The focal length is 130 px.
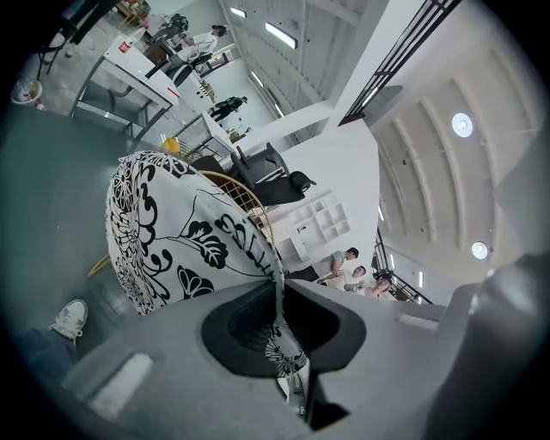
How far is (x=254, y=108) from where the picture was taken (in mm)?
4172

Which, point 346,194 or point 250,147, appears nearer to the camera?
point 250,147

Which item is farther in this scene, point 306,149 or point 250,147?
point 306,149

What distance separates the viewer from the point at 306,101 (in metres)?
2.614

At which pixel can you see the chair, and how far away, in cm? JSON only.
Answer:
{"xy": [265, 167], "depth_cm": 153.6}

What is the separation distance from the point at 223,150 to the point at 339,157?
2448 millimetres

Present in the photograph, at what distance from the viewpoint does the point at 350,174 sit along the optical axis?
8.776ft

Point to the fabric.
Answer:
[176,237]

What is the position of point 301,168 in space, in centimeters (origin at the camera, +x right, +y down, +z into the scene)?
(54.6, -109.1, 273.3)

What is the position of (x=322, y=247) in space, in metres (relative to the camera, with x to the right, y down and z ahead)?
(1.052, 0.698, 2.819)

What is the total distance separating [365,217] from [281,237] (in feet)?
6.940

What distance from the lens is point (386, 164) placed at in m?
4.725

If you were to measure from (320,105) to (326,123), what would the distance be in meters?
0.535

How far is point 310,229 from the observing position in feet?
9.120

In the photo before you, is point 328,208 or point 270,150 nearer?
point 270,150

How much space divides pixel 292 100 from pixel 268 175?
349.7 cm

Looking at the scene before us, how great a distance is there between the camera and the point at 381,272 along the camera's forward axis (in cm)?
478.9

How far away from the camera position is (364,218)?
276.3 cm

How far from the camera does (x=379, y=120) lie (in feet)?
10.374
